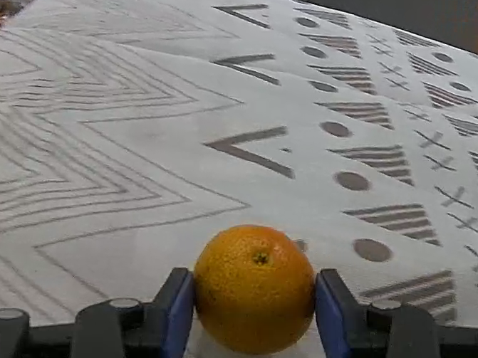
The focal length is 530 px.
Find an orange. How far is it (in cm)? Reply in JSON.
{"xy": [254, 298], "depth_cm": 13.6}
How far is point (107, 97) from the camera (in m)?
0.27
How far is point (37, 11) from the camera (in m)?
0.33
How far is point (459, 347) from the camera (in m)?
0.09
